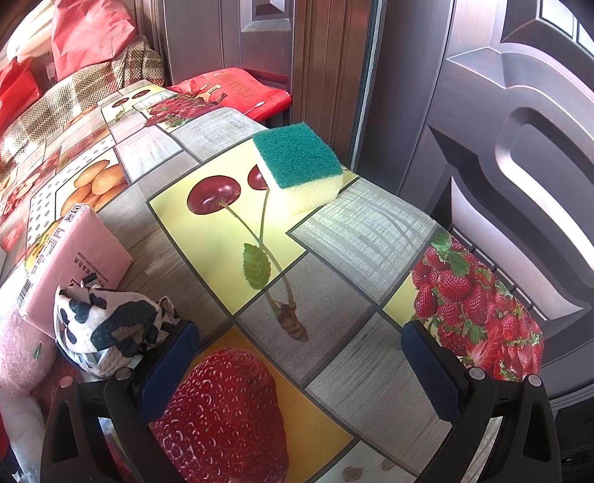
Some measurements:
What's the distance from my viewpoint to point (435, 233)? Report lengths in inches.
Roughly 5.5 in.
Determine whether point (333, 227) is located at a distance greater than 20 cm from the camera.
no
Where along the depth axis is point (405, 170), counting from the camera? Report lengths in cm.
Looks like 39.0 cm.
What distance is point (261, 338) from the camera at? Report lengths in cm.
It's about 10.8 cm away.
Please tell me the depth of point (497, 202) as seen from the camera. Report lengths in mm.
About 276 mm.
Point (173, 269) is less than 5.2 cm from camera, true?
no
